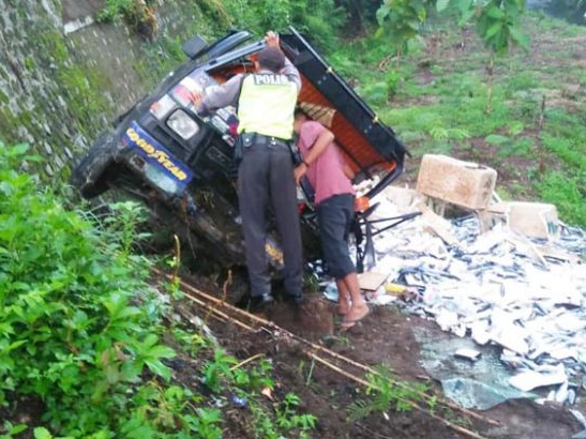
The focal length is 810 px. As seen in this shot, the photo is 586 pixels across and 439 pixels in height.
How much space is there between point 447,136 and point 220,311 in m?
10.7

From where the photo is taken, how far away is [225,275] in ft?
22.2

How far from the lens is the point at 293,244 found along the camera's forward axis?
20.5ft

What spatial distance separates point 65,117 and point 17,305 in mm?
4545

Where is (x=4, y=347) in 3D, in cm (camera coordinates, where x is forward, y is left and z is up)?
(307, 110, -49)

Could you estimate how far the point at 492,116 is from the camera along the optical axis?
57.8 feet

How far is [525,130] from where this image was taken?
54.8ft

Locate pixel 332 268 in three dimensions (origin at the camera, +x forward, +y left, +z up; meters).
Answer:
(6.83, -0.33, -0.41)

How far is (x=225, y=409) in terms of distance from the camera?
416 centimetres

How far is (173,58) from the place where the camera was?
12065mm

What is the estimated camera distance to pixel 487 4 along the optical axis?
3.41 metres

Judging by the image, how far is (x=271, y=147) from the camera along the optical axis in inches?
232

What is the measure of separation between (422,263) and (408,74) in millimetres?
15306

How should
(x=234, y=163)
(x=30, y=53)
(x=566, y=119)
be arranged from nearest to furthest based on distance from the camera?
1. (x=234, y=163)
2. (x=30, y=53)
3. (x=566, y=119)

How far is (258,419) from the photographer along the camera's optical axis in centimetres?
425

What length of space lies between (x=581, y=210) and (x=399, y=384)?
8.62m

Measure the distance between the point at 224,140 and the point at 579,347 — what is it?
3.69m

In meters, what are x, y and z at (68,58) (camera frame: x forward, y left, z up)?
(8.23, 2.29, 1.64)

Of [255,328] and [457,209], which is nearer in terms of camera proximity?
[255,328]

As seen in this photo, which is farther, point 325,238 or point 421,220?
point 421,220

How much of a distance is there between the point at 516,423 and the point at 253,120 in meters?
2.90

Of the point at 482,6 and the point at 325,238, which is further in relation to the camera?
the point at 325,238

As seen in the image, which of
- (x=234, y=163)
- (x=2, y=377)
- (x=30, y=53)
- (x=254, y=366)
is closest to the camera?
(x=2, y=377)
